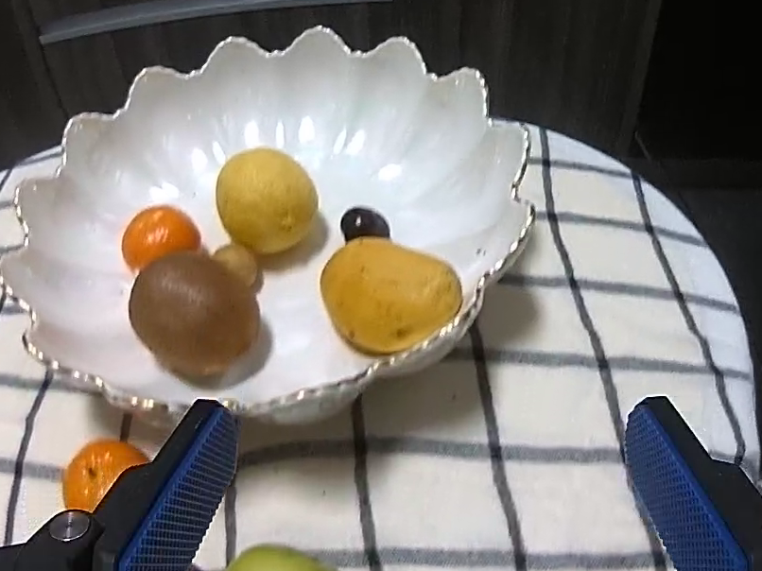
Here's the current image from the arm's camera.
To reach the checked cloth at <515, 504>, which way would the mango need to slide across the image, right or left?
right
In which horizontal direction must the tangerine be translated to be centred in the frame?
right
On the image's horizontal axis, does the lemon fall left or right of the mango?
left
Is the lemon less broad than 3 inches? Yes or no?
yes
